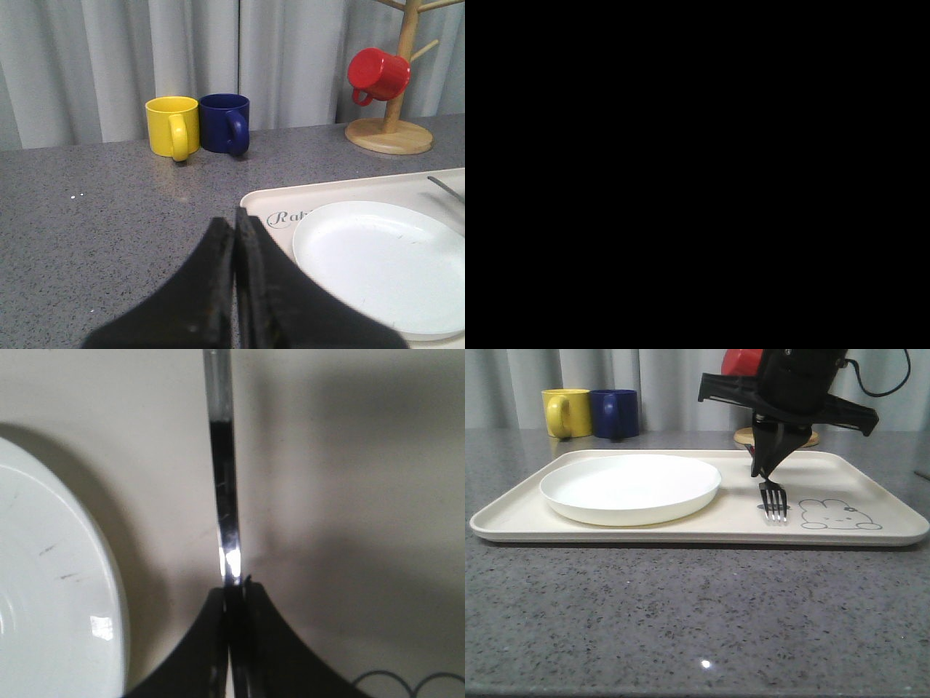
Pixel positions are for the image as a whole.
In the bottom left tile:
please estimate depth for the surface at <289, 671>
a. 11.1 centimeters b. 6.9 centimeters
b

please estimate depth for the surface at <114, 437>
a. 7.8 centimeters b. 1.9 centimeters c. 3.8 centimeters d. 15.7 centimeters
d

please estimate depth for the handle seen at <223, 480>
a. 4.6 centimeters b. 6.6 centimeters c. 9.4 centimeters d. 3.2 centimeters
c

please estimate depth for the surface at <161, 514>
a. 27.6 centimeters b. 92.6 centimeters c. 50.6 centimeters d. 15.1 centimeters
d

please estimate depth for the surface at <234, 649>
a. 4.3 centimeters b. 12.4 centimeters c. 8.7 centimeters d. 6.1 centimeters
c

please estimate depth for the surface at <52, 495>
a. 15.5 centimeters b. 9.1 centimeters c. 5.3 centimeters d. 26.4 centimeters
a

